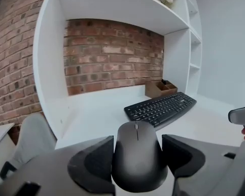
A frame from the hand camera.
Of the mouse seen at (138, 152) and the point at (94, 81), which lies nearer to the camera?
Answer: The mouse seen at (138, 152)
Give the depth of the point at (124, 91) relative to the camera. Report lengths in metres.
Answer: Roughly 0.512m
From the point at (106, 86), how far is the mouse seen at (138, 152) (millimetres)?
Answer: Roughly 506mm
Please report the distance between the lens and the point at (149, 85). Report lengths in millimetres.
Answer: Roughly 501mm
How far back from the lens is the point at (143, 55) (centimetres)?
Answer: Roughly 56.6cm
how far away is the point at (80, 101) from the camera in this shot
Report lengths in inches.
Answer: Roughly 16.9in
